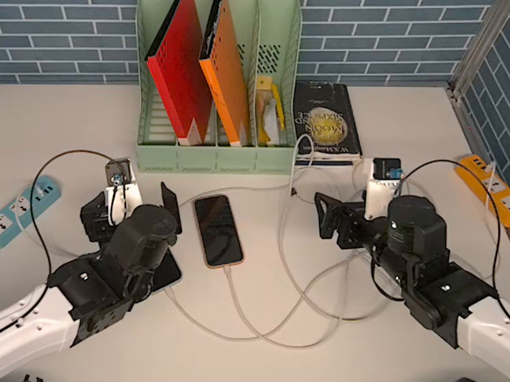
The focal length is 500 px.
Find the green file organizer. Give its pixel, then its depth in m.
(265, 28), 1.057 m
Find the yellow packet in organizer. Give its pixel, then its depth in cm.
(270, 114), 111.8 cm
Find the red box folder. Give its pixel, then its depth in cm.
(177, 65), 86.0 cm
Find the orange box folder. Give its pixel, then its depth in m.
(220, 59), 0.874 m
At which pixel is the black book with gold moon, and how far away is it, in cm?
(322, 111), 114.8 cm
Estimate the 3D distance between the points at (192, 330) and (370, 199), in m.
0.383
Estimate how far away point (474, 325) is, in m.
0.559
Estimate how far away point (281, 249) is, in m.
0.975
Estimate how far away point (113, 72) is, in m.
1.247
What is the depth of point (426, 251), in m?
0.616
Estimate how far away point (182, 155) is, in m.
1.018
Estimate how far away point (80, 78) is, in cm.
126.1
